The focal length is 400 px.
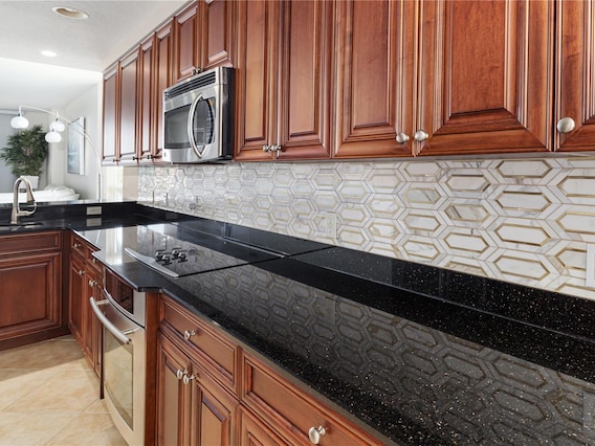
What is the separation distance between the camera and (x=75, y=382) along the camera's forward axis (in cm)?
245

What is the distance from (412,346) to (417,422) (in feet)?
1.11

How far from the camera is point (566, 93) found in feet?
2.49

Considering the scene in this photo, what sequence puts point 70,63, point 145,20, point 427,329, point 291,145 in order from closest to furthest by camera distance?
1. point 427,329
2. point 291,145
3. point 145,20
4. point 70,63

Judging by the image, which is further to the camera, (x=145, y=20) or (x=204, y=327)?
(x=145, y=20)

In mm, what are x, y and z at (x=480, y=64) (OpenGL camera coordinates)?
(401, 348, -883)

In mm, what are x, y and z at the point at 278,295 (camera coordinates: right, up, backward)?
(-66, -248, -1358)

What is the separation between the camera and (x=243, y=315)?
1153 mm

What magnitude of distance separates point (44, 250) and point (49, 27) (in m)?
1.73

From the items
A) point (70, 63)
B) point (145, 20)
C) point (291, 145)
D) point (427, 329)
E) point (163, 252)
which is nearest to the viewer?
point (427, 329)

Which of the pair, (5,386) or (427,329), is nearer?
(427,329)

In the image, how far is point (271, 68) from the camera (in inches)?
60.5

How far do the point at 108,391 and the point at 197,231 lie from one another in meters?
1.07

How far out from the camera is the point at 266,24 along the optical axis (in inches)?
61.5

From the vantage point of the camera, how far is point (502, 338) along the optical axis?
3.33 feet

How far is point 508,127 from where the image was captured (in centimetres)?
84

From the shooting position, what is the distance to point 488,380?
80 cm

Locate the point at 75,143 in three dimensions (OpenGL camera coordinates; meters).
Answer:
(-3.61, 1.29, -6.45)

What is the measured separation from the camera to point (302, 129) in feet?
4.58

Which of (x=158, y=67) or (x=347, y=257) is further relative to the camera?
(x=158, y=67)

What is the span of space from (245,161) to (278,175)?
1.02 feet

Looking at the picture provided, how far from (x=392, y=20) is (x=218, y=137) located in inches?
35.9

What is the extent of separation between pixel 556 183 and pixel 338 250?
813 millimetres
